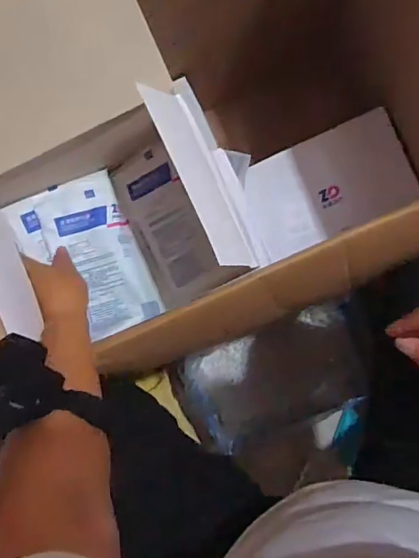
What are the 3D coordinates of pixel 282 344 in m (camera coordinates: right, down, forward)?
(0.146, 0.131, 0.957)

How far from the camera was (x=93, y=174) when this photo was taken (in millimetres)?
575

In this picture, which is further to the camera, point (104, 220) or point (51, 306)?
point (104, 220)

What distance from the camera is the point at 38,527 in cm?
29.3

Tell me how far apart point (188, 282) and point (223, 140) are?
0.54 metres

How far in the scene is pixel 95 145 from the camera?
55.7 centimetres

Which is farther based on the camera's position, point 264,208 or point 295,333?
point 295,333

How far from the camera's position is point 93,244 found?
1.845ft

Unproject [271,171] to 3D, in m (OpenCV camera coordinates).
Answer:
(0.105, -0.181, 0.810)

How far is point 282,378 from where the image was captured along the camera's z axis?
0.97 meters

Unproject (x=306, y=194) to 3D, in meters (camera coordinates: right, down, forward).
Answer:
(0.162, -0.142, 0.809)

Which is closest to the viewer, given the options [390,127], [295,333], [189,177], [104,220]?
[189,177]

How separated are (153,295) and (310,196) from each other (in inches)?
14.48

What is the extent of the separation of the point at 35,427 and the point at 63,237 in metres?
0.29

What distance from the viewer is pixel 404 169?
0.78 m

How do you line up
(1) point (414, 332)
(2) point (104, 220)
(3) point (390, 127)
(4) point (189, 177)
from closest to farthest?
(1) point (414, 332) → (4) point (189, 177) → (2) point (104, 220) → (3) point (390, 127)

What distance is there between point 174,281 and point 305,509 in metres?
0.29

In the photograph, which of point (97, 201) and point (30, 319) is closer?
point (30, 319)

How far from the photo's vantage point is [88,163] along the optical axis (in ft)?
1.85

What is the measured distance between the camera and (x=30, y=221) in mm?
557

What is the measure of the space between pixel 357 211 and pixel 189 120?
43.1cm

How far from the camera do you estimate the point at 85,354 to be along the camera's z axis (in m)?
0.43

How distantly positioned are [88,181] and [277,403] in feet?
2.04
